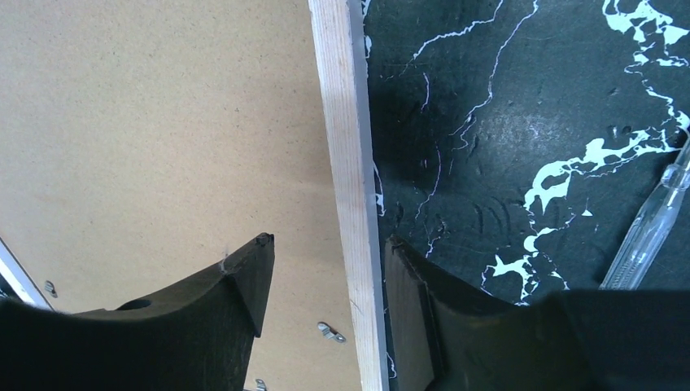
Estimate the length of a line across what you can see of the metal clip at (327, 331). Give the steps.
Real size ≈ 2.1 cm
Edges: (317, 324), (342, 342)
Size in pixels = sqrt((342 - 317)^2 + (342 - 324)^2) = 31 px
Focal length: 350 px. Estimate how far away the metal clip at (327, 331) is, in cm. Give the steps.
Distance from the camera = focal length * real size / size in pixels = 350 * 2.1 / 31 = 23.7 cm
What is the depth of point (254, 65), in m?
0.156
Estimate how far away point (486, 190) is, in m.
0.168
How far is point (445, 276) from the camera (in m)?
0.096
